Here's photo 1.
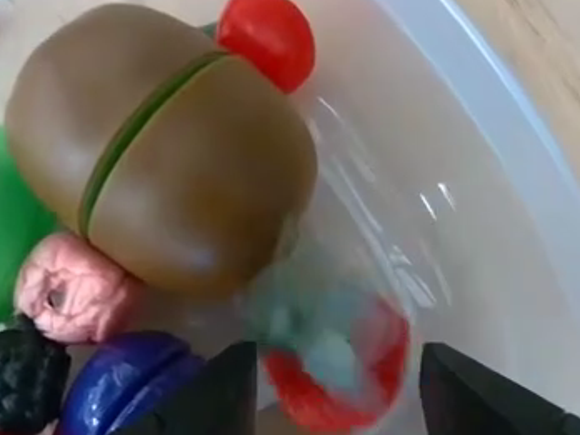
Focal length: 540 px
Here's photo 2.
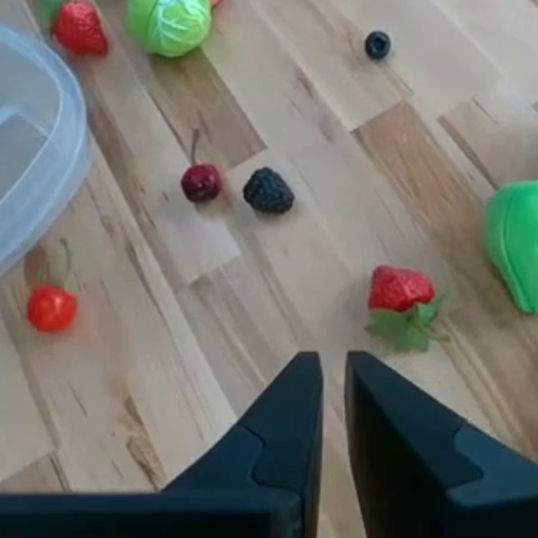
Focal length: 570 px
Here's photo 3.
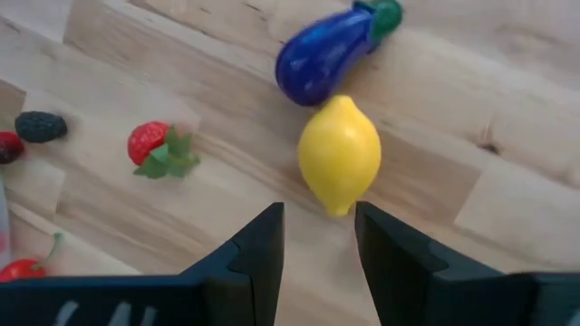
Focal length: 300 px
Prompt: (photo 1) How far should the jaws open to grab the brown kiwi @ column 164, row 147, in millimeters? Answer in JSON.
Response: {"answer_mm": 60}

